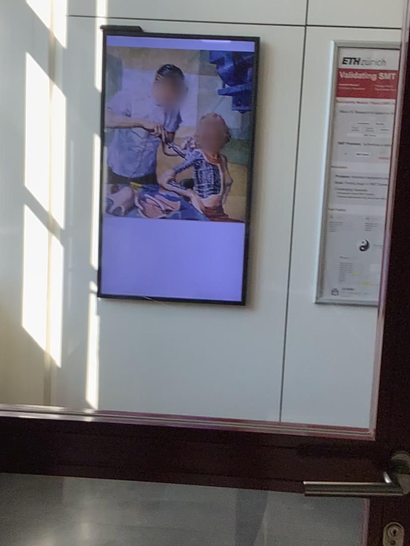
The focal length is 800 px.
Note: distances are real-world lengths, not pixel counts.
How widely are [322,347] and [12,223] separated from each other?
1.63m

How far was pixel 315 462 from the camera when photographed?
46.5 inches

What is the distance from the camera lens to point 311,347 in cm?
391

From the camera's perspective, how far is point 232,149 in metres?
3.78

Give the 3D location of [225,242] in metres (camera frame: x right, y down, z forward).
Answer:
(0.10, -0.15, 3.84)

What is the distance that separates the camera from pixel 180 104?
376 cm

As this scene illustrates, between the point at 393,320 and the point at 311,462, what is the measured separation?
0.24m

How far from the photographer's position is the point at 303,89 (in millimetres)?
3741

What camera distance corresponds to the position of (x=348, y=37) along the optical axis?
370cm

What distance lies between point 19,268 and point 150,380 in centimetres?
85

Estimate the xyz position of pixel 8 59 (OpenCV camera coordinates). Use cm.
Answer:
(-93, -101, 379)

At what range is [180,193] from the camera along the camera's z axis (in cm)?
386

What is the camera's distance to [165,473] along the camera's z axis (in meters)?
1.22

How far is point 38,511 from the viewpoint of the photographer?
3.37 meters

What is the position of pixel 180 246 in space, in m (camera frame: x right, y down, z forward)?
(-0.12, -0.13, 3.83)
